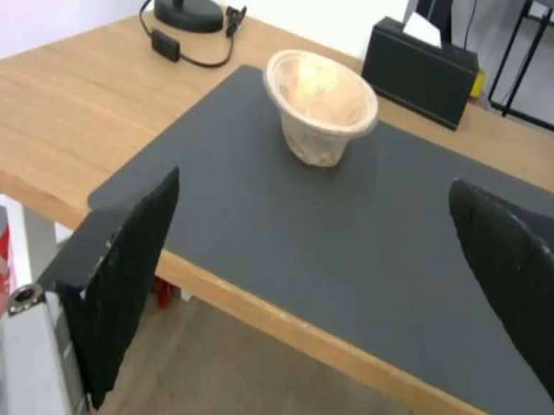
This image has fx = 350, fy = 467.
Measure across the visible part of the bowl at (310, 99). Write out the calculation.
True span ≈ 14.8 cm
Opposite edges: (269, 59), (352, 140)
Span in the image = √((352 − 269)² + (140 − 59)²) = 116 px
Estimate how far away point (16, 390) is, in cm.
6.0
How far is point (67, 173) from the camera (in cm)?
35.5
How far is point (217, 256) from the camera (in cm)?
32.8
